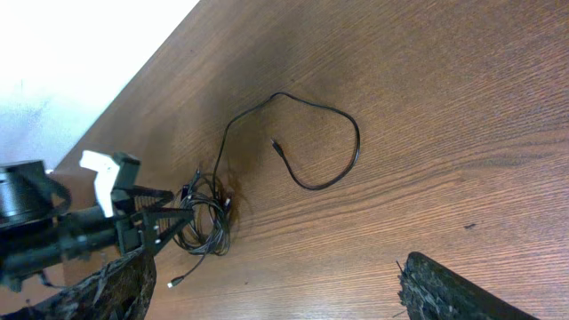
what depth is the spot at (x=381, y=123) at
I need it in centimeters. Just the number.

31.2

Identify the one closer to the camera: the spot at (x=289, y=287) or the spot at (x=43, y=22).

spot at (x=289, y=287)

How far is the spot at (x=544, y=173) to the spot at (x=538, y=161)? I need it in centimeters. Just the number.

1.1

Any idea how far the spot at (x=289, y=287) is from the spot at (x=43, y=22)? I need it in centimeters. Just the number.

55.8

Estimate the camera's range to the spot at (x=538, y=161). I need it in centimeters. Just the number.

23.5

